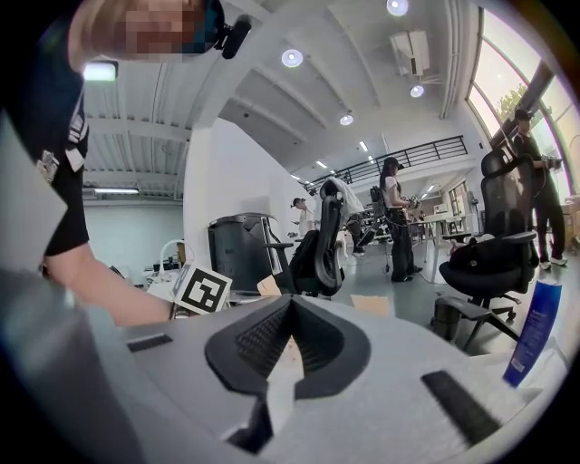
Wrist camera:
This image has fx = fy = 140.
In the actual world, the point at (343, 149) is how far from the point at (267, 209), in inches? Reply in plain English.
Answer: Measured point to point, the point at (343, 149) and the point at (267, 209) are 209.9 in apart.
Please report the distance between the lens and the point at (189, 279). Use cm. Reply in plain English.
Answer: Seen from the camera, the point at (189, 279) lies at a depth of 16.4 cm.
